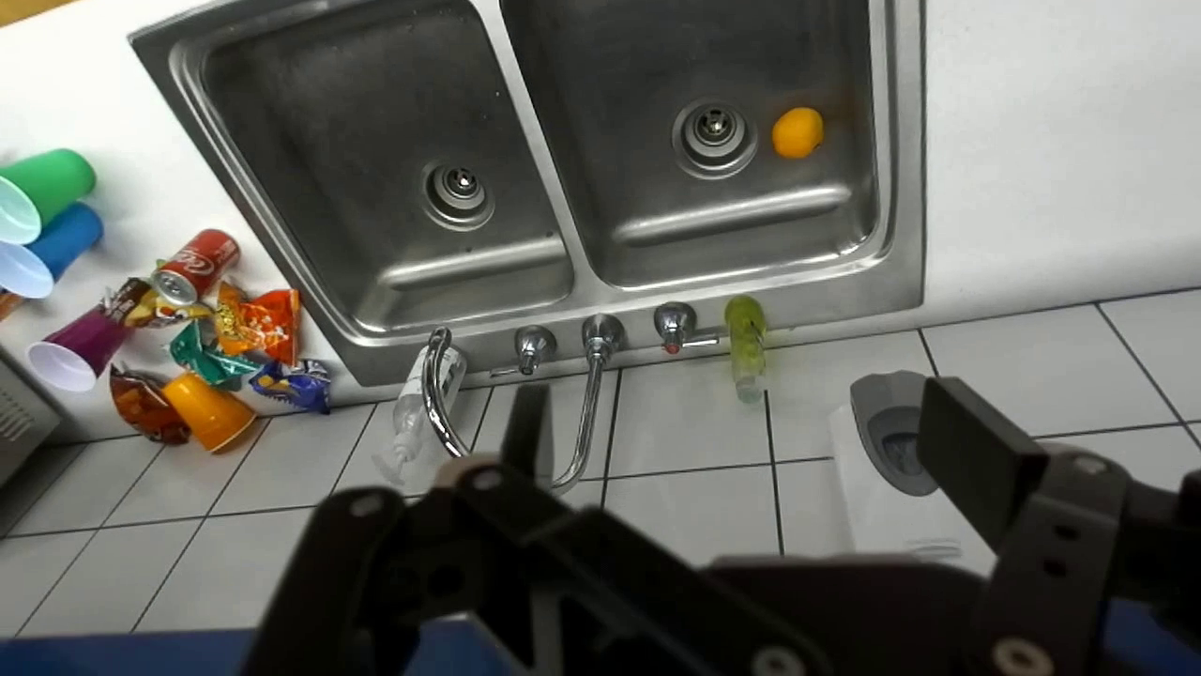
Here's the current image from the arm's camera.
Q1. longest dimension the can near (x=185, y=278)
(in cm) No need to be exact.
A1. 11 cm

